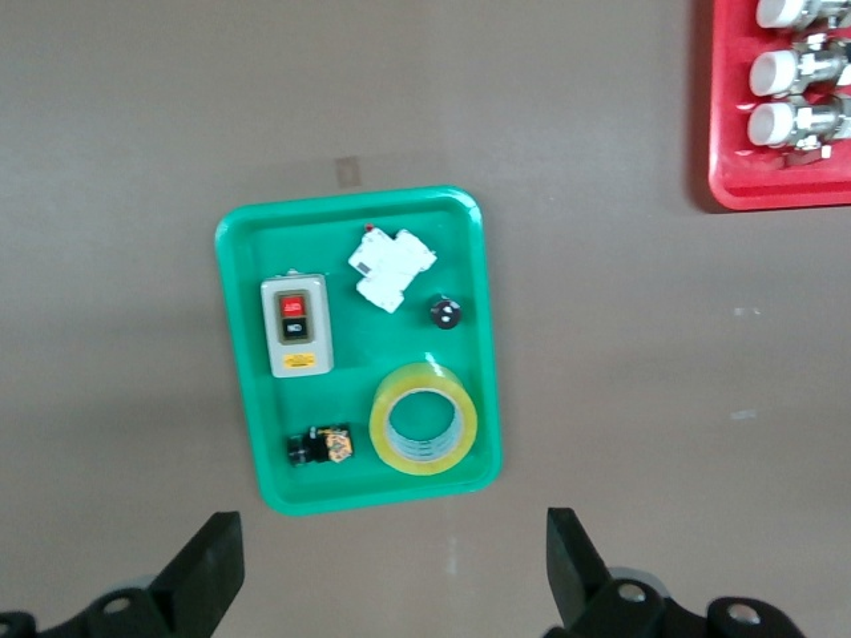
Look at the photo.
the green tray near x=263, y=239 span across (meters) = 0.263
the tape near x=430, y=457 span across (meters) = 0.110
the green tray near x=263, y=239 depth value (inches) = 20.8
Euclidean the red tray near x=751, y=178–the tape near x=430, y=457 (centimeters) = 46.4
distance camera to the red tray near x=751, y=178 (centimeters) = 56.0
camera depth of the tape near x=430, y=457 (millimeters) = 547
